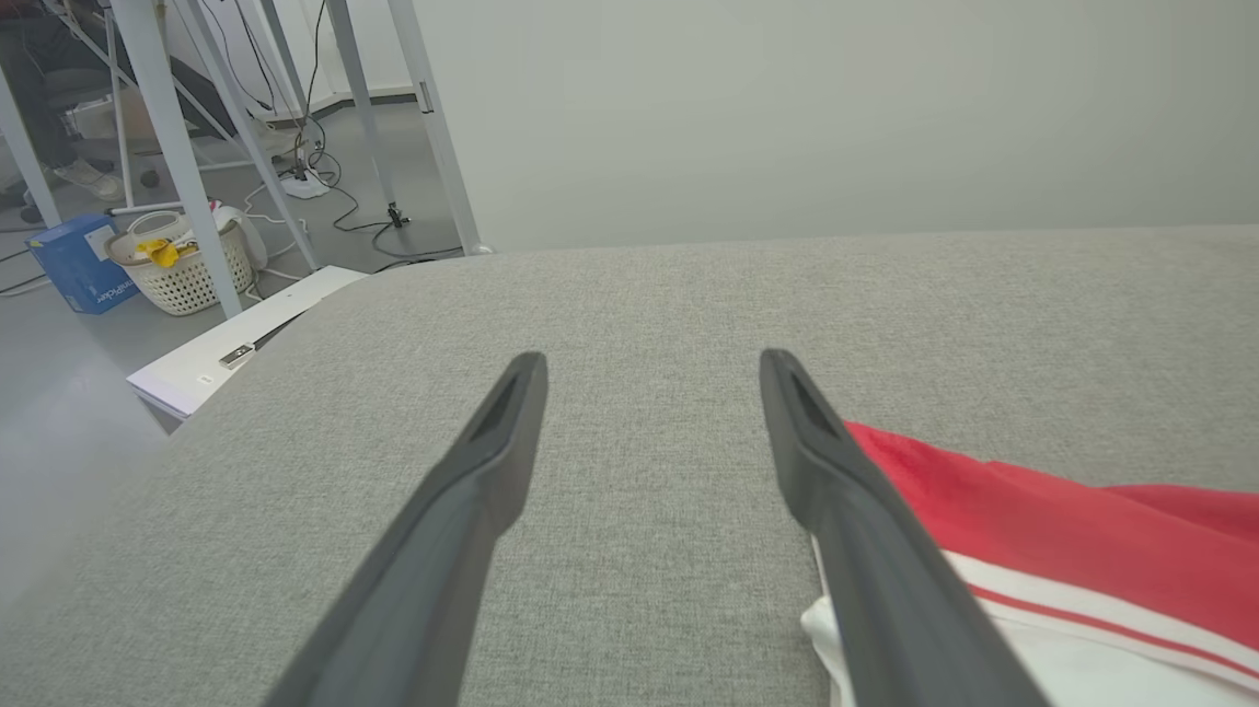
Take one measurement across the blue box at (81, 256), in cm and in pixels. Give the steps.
Physical size ≈ 19.4 cm
Edge pixels: (64, 222), (108, 309)
Size in the image = √((108 − 64)² + (309 − 222)²) = 97 px
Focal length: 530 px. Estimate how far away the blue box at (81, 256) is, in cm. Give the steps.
Distance from the camera = focal length × physical size ÷ size in the image = 530 × 19.4 ÷ 97 = 106.0 cm
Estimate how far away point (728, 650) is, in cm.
16.5
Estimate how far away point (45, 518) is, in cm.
69.0
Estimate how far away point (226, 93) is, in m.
0.997
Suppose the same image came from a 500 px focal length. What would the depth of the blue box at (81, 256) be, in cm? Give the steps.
Distance from the camera = focal length × physical size ÷ size in the image = 500 × 19.4 ÷ 97 = 100.0 cm
